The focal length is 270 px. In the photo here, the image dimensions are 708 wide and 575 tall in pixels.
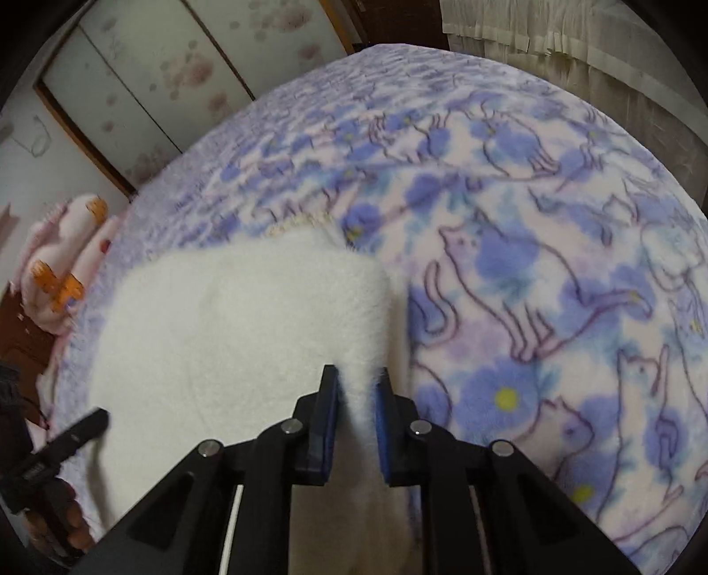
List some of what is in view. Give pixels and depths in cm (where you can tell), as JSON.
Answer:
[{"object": "pink stuffed toy", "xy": [67, 261]}, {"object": "garment", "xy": [239, 336], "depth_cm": 14.1}]

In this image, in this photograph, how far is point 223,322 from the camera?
15.0 cm

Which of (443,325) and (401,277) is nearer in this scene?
(443,325)

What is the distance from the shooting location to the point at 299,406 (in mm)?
90

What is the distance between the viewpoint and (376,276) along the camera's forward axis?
0.442 feet

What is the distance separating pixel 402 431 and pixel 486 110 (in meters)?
0.323

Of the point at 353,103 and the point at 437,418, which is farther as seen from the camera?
the point at 353,103

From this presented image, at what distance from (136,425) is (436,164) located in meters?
0.319

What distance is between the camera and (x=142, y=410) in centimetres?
13.1

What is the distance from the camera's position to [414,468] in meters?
0.064

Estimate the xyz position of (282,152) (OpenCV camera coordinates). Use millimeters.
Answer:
(-110, -230, 354)

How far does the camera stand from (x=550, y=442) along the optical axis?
0.093 meters

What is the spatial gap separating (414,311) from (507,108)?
26.8 cm

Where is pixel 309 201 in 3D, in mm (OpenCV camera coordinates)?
(-45, -102, 250)

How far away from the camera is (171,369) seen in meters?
0.139

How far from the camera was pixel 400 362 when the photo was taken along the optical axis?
0.465 ft

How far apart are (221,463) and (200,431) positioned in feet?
0.239
